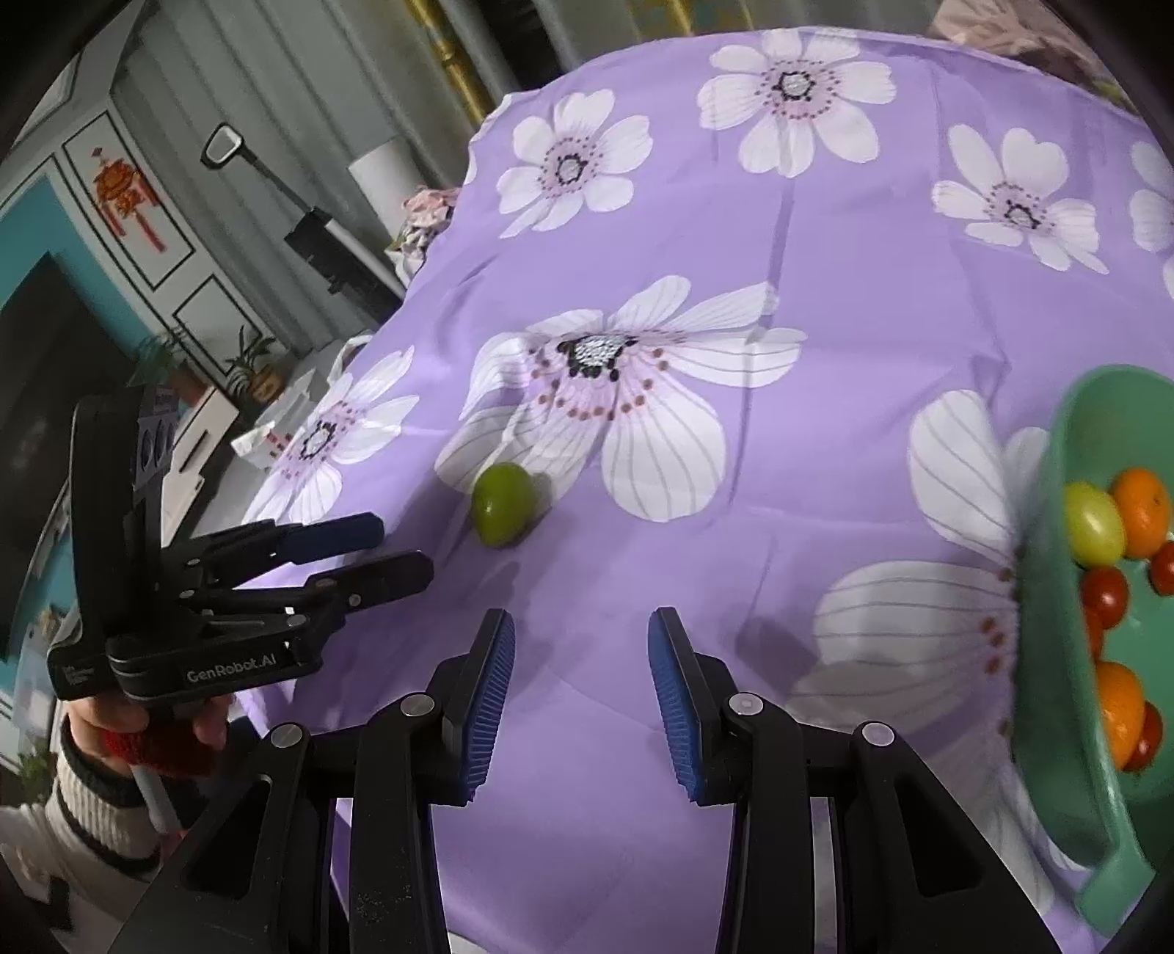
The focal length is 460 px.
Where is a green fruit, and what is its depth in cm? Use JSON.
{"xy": [503, 492], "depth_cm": 21.8}
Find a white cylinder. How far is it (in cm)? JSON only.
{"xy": [385, 173], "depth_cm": 78.0}
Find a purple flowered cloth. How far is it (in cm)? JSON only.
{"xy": [776, 299], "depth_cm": 25.3}
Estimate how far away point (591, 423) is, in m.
0.25
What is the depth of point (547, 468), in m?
0.24
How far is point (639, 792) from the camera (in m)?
0.13
